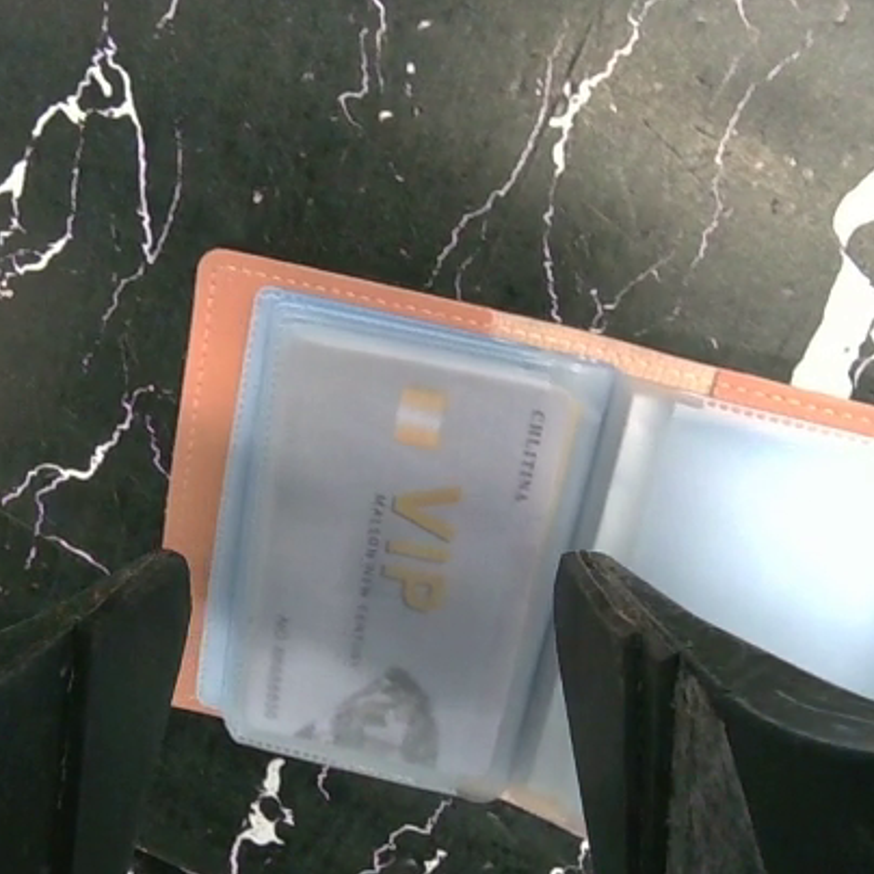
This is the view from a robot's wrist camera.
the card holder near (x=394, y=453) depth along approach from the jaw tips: 2.4 centimeters
